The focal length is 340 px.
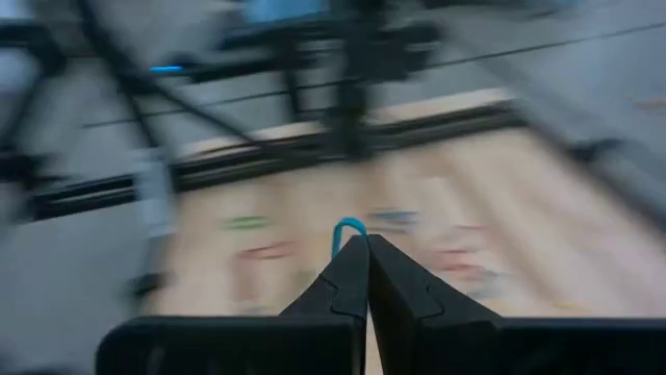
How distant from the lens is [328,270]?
79 mm

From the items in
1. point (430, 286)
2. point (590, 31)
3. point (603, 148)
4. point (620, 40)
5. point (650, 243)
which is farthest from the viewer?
point (590, 31)

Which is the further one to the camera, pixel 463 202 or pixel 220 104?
pixel 220 104

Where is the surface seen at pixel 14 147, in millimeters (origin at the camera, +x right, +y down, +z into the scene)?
(-536, -72, 560)

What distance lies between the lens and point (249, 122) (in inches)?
81.82

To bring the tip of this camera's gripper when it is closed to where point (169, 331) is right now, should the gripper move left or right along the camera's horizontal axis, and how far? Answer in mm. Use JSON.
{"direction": "left", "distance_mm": 28}

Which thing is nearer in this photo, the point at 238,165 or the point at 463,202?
the point at 463,202

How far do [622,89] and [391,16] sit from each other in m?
2.97

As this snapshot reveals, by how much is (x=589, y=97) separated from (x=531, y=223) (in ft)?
8.41

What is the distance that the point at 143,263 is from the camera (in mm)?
527

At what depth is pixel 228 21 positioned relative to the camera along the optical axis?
1.17m

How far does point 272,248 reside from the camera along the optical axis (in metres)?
0.53

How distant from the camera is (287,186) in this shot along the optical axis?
63.5 centimetres

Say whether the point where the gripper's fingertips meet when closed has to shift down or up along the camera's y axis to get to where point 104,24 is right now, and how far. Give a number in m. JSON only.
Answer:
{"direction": "up", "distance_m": 0.249}

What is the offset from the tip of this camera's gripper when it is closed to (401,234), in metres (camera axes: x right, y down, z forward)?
(0.093, 0.051, 0.414)

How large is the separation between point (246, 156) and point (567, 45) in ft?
11.92

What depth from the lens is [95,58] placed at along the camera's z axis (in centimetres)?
47.7

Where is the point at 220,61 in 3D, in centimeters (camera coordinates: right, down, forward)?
(-34.3, -38.5, 101.0)

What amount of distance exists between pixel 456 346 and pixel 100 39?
0.59 metres

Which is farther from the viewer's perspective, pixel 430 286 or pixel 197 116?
pixel 197 116

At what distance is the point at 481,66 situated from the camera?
298.9 centimetres

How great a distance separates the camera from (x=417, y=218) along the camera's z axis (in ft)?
1.79

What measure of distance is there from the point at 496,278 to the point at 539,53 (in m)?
3.39

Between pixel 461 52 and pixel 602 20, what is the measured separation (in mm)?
1675

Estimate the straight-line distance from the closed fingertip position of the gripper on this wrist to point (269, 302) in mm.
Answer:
384

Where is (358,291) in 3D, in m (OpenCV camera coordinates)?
(0.005, 0.020, 0.068)

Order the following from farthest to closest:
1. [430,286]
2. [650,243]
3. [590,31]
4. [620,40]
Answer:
[590,31] > [620,40] > [650,243] > [430,286]
